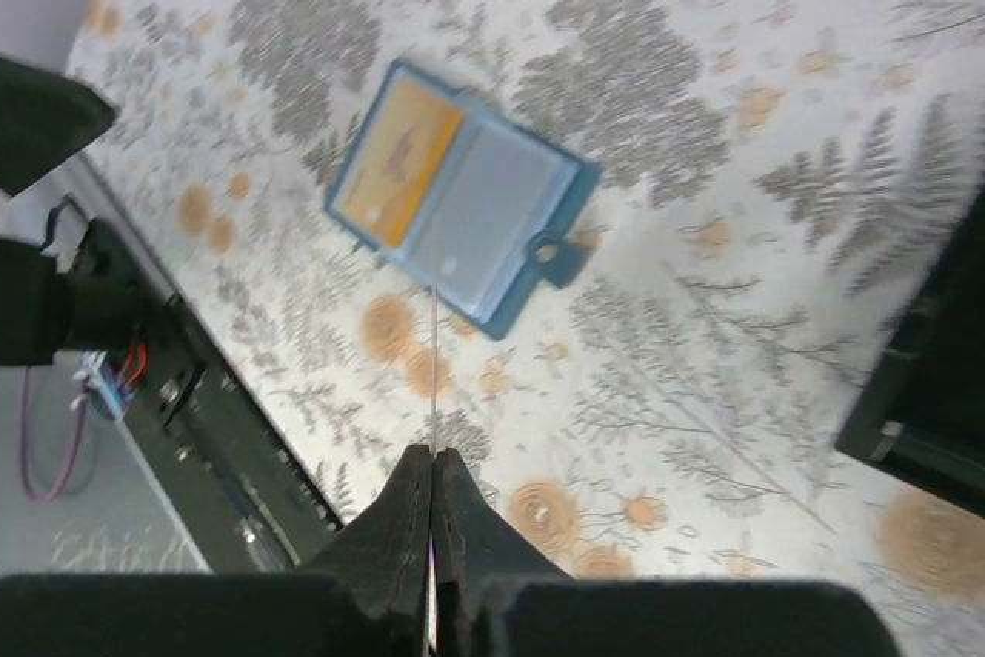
[INFO] longest side of the gold credit card located at 416,122: 3.4 inches.
[INFO] the gold credit card located at 416,122 observed depth: 15.0 inches.
